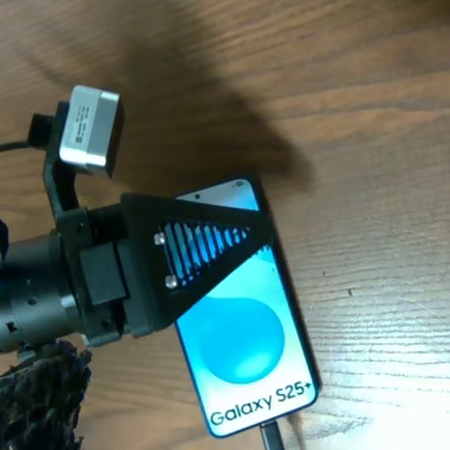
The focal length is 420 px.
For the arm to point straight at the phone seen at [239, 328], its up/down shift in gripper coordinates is 117 millimetres down.
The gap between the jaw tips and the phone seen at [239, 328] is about 196 millimetres.
